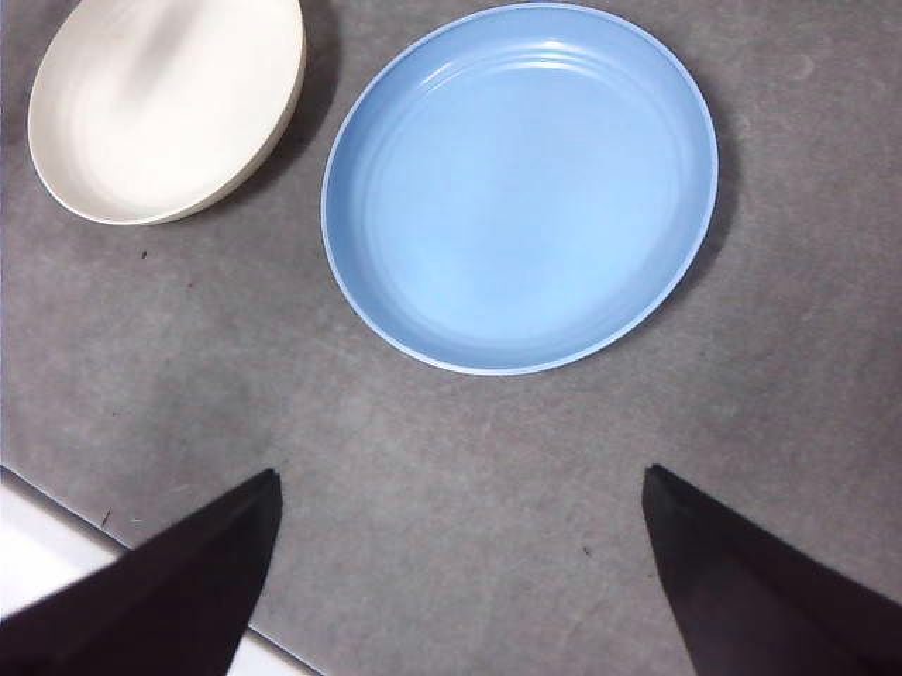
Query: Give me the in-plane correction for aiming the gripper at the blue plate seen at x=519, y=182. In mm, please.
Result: The alignment correction needed for the blue plate in the tool frame is 30 mm right and 26 mm up.
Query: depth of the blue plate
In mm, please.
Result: From the lens, the blue plate is about 340 mm away.
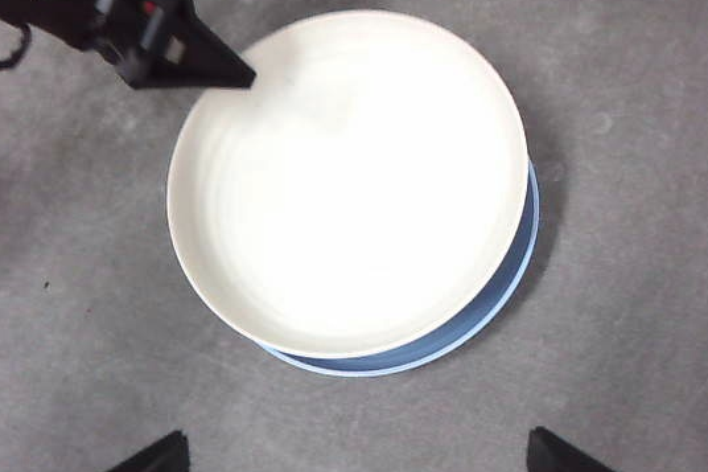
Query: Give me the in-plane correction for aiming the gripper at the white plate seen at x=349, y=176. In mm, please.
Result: The alignment correction needed for the white plate seen at x=349, y=176 in the tool frame is 6 mm left and 14 mm up.
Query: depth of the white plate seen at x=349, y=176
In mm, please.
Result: From the lens, the white plate seen at x=349, y=176 is about 367 mm away.
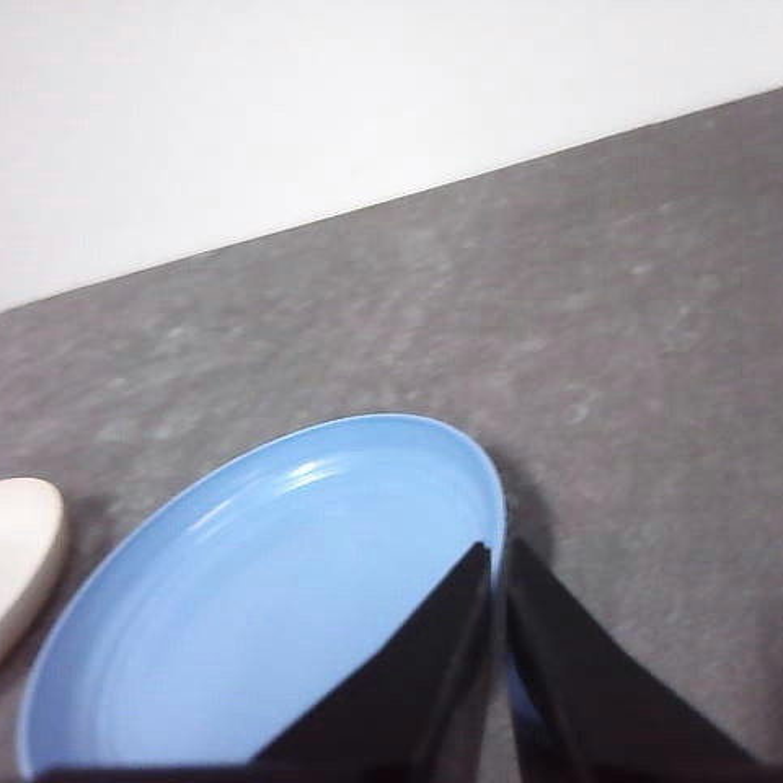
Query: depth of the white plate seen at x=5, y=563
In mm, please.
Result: From the lens, the white plate seen at x=5, y=563 is about 404 mm away.
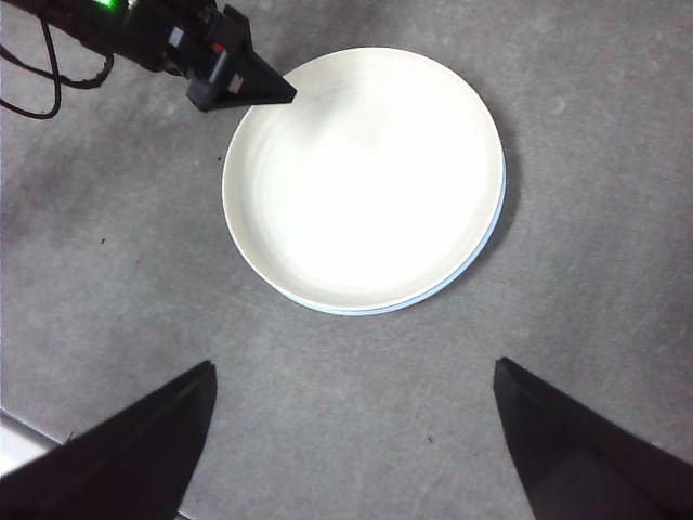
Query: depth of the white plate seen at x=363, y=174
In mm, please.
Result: From the lens, the white plate is about 378 mm away.
